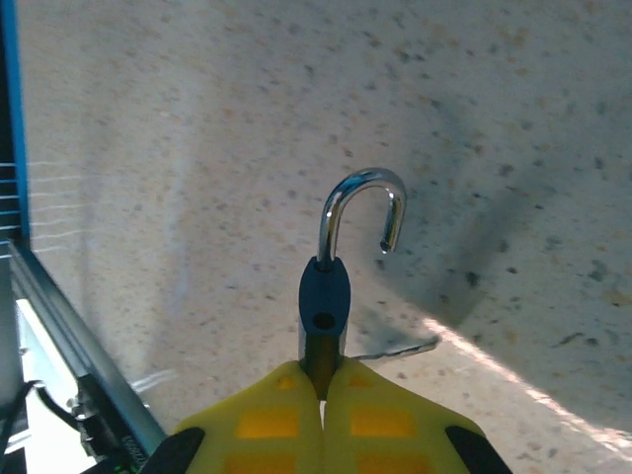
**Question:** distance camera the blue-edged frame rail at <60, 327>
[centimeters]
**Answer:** Close to 36.2 centimeters.

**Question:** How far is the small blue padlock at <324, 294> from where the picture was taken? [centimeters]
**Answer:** The camera is 8.4 centimeters from the small blue padlock at <324, 294>.

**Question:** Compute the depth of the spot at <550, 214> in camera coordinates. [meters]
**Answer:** I'd estimate 0.087 meters.

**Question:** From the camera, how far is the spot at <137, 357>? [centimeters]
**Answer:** The camera is 25.6 centimeters from the spot at <137, 357>.

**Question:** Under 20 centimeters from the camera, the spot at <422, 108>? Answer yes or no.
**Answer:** yes

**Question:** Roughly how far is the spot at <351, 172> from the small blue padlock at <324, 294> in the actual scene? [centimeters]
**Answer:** My estimate is 5.0 centimeters.

